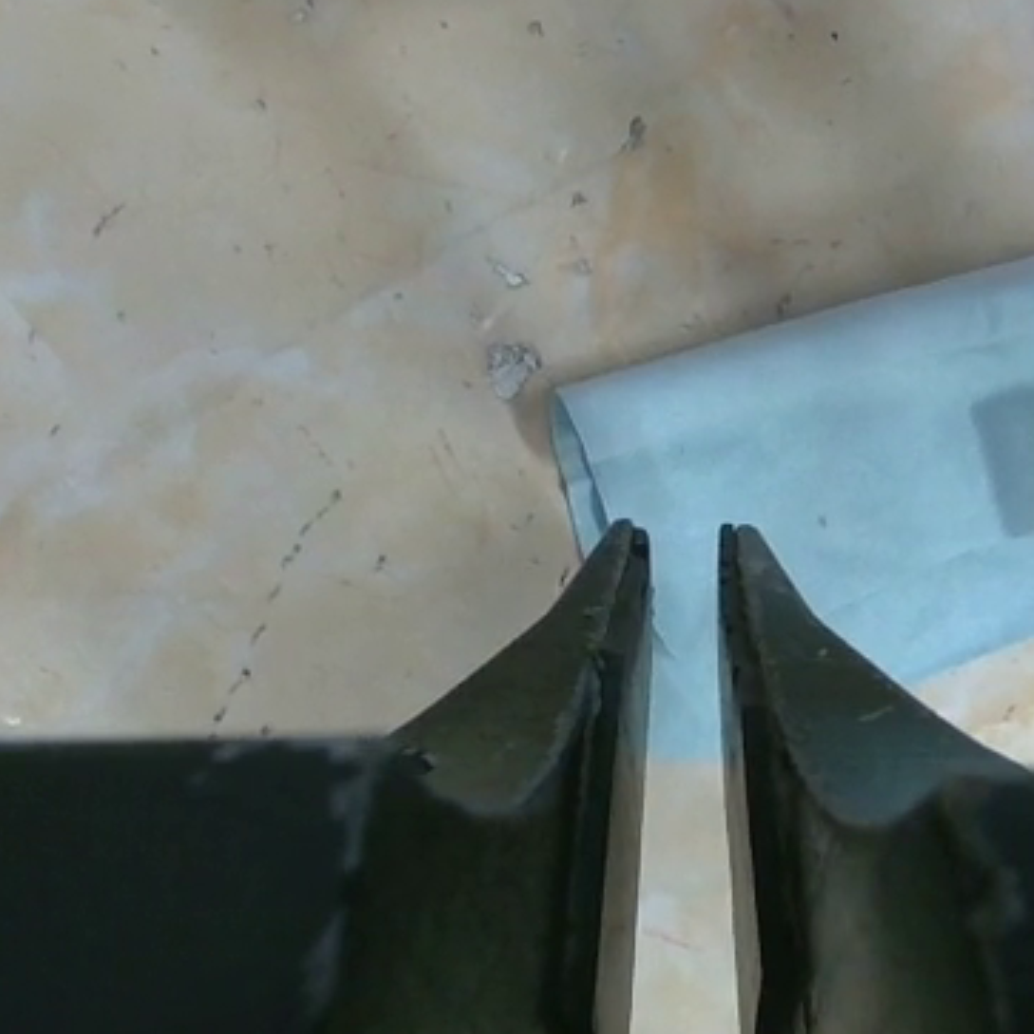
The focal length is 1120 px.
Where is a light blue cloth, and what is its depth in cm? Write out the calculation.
Location: (995, 454)
Edges: (887, 296), (1009, 643)
Apparent size = √((1009 - 887)² + (643 - 296)²) = 368 px
True size ≈ 6.7 cm
Depth = focal length × true size / apparent size = 1120 × 6.7 / 368 = 20.4 cm
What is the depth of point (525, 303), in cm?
17.7
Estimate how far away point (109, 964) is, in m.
0.03
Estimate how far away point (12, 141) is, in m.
0.15
